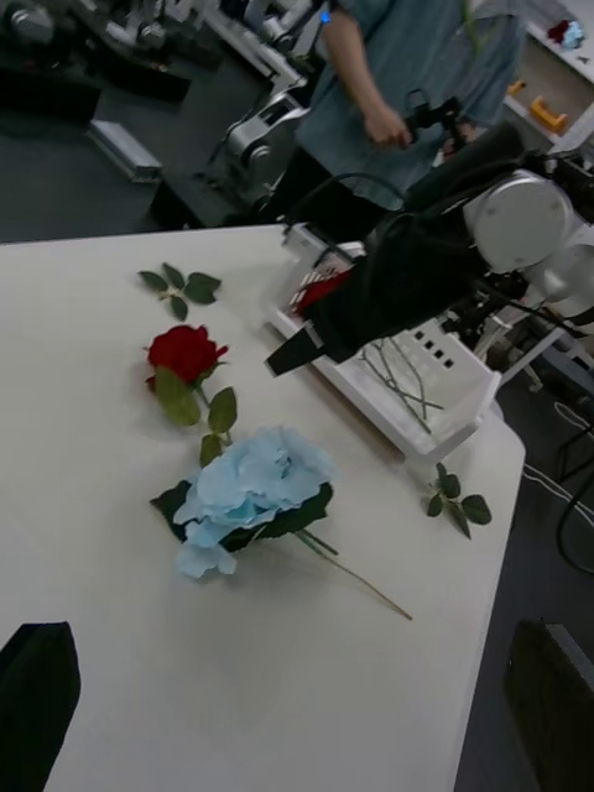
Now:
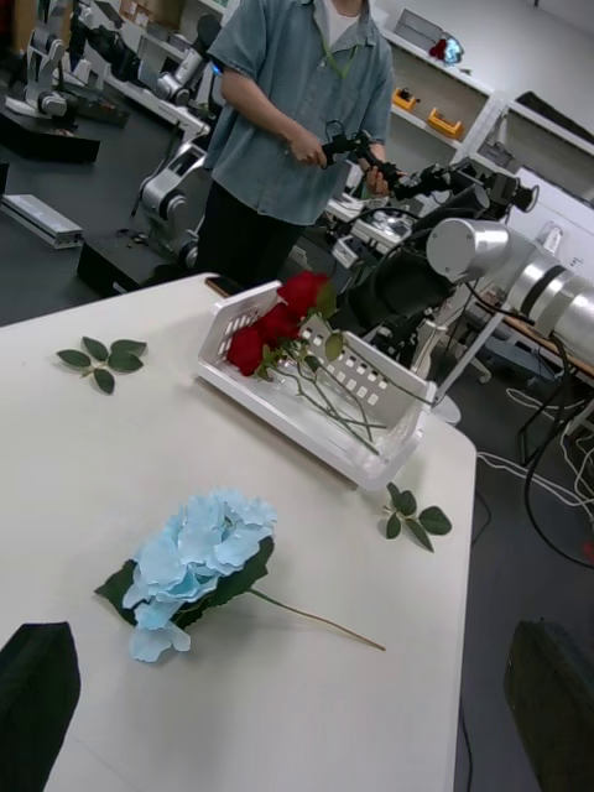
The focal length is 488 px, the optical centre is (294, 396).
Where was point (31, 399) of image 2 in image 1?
[110, 311]
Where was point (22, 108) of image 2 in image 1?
[122, 35]
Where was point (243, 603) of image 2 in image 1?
[287, 544]
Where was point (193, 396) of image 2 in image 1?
[261, 340]
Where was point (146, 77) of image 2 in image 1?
[253, 16]
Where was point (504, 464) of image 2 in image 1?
[538, 477]
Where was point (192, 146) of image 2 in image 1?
[286, 97]
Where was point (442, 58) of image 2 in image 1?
[559, 42]
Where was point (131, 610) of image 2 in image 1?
[182, 526]
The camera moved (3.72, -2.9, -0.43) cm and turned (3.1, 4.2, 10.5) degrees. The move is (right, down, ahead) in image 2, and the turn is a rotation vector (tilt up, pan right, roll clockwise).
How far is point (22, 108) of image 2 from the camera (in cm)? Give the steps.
Match in image 1: (122, 35)
Lens distortion: too large to triangulate
Depth by eye ≈ 329.5 cm
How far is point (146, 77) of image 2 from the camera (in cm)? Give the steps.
Match in image 1: (253, 16)
Lens distortion: too large to triangulate
Depth by eye ≈ 194.2 cm
